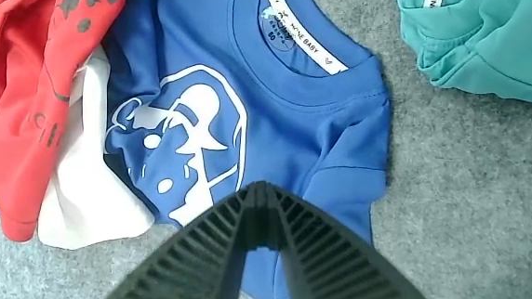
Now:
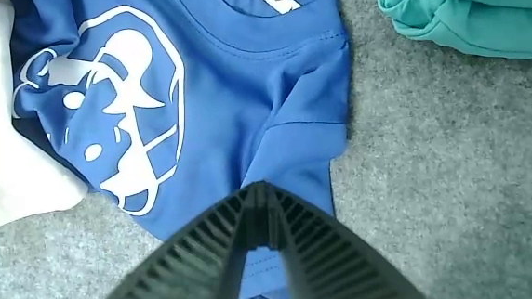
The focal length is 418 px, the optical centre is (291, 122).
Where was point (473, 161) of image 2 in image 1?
[505, 210]
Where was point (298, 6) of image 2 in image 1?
[345, 68]
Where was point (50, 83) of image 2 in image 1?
[134, 126]
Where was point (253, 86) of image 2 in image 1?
[304, 135]
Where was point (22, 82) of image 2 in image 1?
[113, 124]
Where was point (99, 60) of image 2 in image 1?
[174, 109]
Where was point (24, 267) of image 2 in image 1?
[91, 289]
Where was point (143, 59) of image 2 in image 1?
[212, 109]
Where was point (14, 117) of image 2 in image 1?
[104, 153]
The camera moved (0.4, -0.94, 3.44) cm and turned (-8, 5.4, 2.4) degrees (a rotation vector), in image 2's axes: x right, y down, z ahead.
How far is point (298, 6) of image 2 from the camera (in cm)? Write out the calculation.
Same point in image 1: (345, 68)
Lens distortion: small
With the camera's turn undone = (345, 68) rotated by (8, -5.4, -2.4) degrees = (303, 6)
Parallax in x = 303 - 298 = 5 px, too small to triangulate
Depth by eye: about 23.7 cm
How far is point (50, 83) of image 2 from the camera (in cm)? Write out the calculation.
Same point in image 1: (134, 126)
Lens distortion: small
With the camera's turn undone = (134, 126) rotated by (8, -5.4, -2.4) degrees = (85, 74)
Parallax in x = 85 - 50 = 35 px
Pixels from centre = 85 - 291 = -206 px
Depth = (focal length * move right - pixels from centre * move ahead) / parallax = (418 * 0.4 - (-206) * 3.44) / 35 = (167.2 - (-708.64)) / 35 = 875.84 / 35 = 25.0 cm
